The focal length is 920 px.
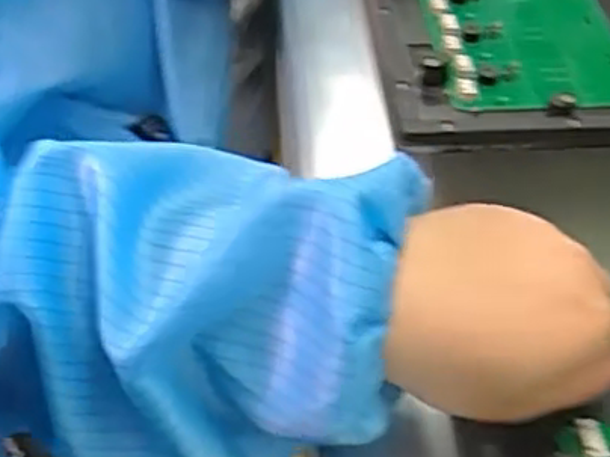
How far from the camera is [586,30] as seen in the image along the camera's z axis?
1.877 feet

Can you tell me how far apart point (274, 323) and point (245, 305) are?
1.1cm

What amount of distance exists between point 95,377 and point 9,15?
0.454m

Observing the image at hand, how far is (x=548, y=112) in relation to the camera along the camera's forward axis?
0.489 m

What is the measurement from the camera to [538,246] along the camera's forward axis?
1.009 feet

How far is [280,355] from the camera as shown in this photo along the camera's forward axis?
292 millimetres

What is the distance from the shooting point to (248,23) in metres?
0.834

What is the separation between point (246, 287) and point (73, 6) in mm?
473

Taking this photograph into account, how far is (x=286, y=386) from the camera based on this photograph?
0.290 metres

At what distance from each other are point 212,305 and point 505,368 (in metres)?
0.095

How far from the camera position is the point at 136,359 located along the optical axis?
289 millimetres

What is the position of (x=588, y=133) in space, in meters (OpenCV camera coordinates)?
(0.153, -0.051, 0.481)

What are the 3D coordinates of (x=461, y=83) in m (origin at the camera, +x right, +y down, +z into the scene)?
(0.088, -0.082, 0.509)

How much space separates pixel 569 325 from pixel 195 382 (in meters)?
0.122

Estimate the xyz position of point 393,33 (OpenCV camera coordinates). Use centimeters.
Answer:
(5.4, -12.1, 56.0)

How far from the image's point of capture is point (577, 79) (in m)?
0.523

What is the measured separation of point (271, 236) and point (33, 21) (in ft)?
1.603

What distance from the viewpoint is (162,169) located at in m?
0.331
